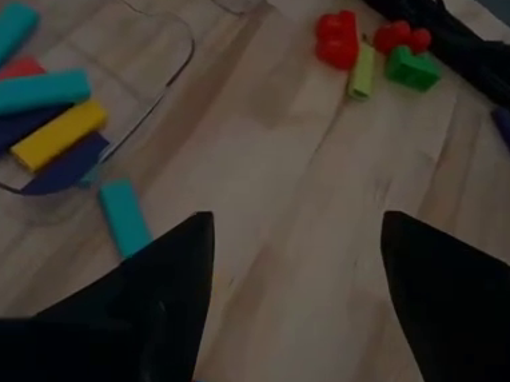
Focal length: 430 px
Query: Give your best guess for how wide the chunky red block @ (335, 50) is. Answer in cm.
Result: about 5 centimeters
